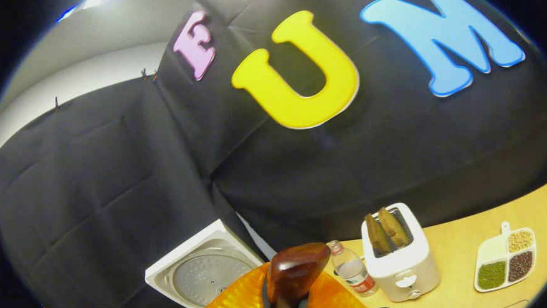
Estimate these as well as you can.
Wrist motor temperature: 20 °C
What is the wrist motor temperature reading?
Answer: The wrist motor temperature reads 20 °C.
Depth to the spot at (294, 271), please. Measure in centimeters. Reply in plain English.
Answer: Roughly 7.2 cm from the viewpoint.
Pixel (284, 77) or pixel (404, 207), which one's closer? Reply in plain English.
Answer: Pixel (404, 207).
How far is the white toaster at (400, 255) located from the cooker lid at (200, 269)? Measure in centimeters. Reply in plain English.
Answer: Close to 37.3 cm.
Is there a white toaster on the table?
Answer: Yes, there is.
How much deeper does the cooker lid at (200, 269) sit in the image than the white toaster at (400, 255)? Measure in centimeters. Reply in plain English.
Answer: Around 4.8 cm deeper.
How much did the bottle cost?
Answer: I can't tell the bottle's price from the photo.
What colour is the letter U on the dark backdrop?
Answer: Yellow
